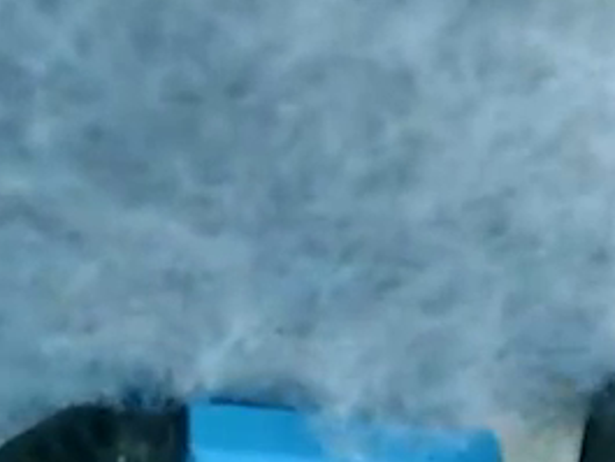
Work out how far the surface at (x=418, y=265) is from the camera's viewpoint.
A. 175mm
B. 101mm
B
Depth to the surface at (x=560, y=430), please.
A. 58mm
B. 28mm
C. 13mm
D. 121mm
D
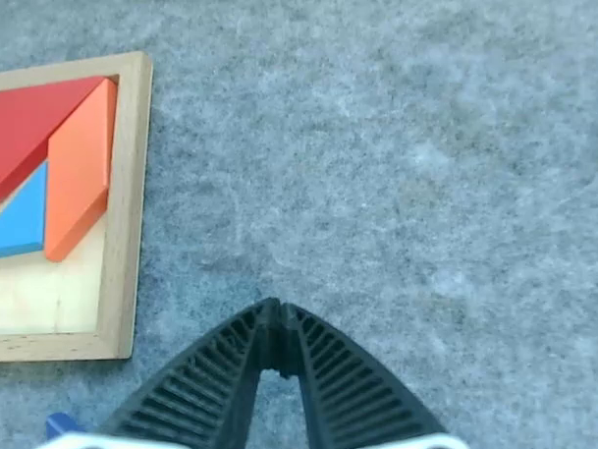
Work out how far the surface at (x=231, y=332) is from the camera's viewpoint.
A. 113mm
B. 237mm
A
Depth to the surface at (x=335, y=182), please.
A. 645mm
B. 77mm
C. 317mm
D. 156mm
D
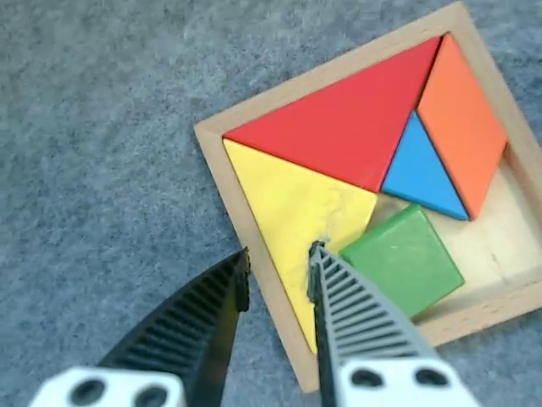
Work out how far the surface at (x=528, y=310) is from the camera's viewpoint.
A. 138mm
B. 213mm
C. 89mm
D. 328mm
A
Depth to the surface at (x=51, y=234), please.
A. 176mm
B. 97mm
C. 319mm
A
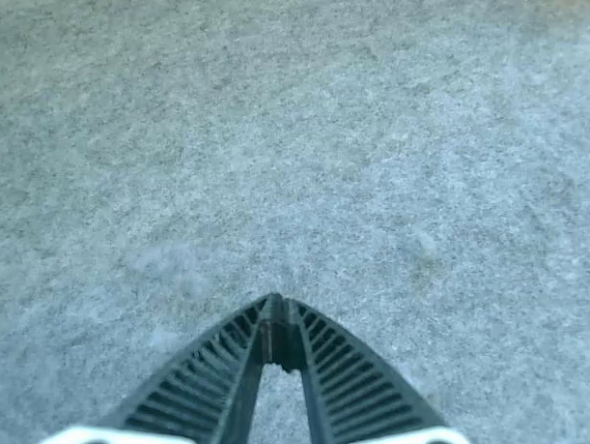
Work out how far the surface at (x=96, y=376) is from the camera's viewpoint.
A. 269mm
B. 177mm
B
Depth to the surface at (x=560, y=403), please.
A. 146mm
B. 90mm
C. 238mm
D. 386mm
A
